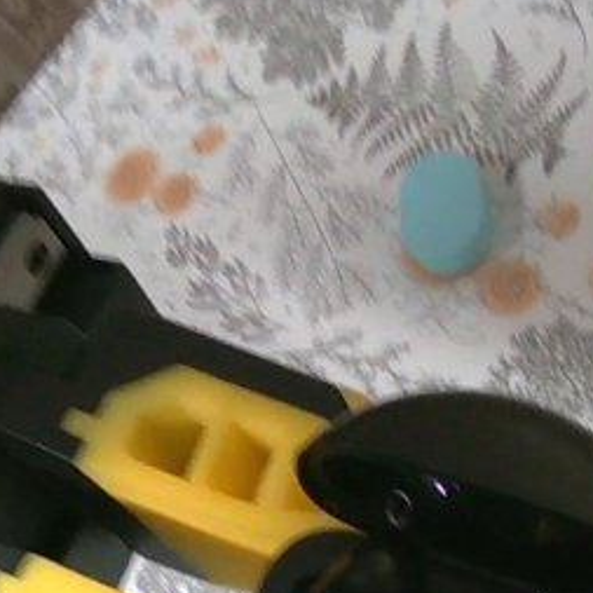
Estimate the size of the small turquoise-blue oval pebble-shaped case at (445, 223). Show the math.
True size ≈ 6.2 cm
Edge pixels: (445, 148), (445, 275)
Size in the image = 275 - 148 = 127 px
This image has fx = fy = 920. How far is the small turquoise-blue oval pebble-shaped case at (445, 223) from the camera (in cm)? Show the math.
Depth = focal length * true size / size in the image = 920 * 6.2 / 127 = 44.9 cm
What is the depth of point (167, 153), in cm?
56.3
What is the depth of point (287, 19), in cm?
56.3
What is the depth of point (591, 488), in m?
0.10
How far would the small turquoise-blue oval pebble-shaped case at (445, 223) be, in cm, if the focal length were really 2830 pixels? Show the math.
Depth = focal length * true size / size in the image = 2830 * 6.2 / 127 = 138.2 cm
